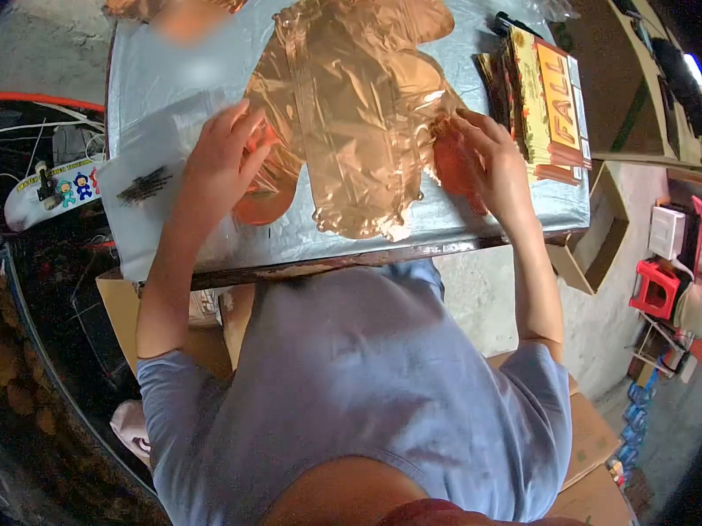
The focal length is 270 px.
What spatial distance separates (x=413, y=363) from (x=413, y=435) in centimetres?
6.6

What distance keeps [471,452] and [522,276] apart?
0.229 metres

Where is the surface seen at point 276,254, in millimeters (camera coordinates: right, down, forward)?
(-106, -12, 376)

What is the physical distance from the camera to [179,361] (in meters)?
0.255

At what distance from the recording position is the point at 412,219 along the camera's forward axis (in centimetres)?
36.6

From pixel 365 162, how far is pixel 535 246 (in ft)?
0.811

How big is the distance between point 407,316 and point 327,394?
110mm

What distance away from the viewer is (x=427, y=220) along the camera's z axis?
368 mm

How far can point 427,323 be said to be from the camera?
25.3 centimetres

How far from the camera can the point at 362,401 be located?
0.197 meters

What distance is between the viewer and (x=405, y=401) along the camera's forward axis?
193mm

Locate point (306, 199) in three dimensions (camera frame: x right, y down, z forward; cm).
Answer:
(-6.0, -8.7, 35.7)

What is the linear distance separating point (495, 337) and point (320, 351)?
1.368m

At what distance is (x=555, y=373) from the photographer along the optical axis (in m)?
0.231

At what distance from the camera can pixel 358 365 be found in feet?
0.732

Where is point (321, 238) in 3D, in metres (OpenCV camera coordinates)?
(-0.041, -0.034, 0.372)

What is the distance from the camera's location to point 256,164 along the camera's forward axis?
0.269 meters
